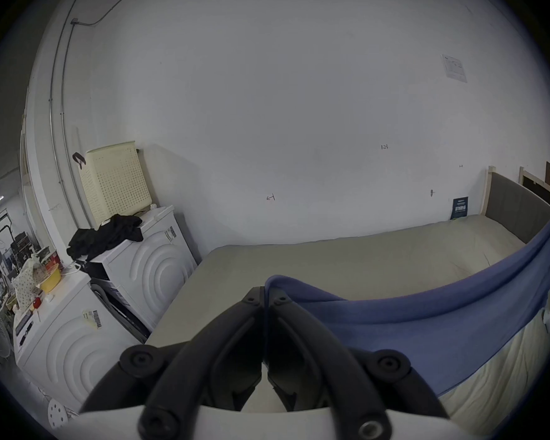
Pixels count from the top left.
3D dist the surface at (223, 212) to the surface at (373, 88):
108.5 centimetres
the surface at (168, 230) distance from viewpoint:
90.2 centimetres
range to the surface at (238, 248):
102.4 centimetres
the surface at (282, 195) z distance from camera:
94.4 centimetres
